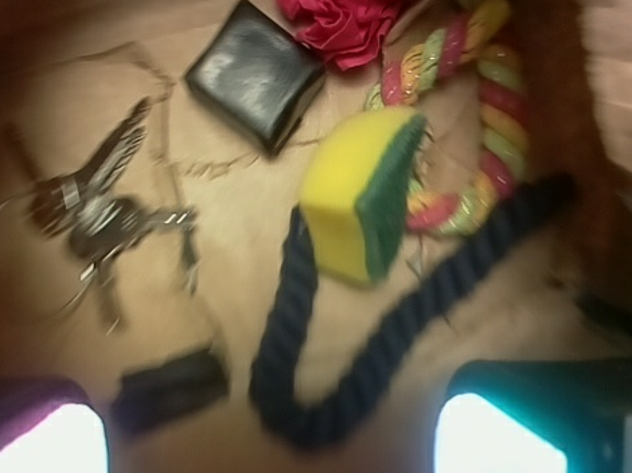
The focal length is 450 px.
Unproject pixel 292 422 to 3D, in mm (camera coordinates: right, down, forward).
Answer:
(-9, 76, 178)

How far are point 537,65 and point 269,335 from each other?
15.0cm

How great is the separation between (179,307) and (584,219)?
0.546 ft

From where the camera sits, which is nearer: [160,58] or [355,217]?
[355,217]

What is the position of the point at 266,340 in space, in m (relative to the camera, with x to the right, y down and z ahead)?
(-0.020, 0.043, 0.180)

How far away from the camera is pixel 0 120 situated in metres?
0.18

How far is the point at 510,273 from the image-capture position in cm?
19.1

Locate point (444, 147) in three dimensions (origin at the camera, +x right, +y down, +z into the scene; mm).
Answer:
(54, -38, 196)

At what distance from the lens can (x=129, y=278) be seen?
0.18m

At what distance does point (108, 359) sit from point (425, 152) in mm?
163

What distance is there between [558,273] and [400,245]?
69mm

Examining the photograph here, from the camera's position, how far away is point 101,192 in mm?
182

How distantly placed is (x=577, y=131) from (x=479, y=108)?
3.9 cm

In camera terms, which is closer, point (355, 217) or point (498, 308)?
point (355, 217)

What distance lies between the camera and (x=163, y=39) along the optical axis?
189 mm

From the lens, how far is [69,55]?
0.18 meters

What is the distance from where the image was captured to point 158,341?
0.598 feet

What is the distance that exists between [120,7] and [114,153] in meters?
0.07

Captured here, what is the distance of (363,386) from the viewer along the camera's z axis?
175mm

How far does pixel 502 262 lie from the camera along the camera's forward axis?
0.19 m

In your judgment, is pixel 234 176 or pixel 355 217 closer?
pixel 355 217
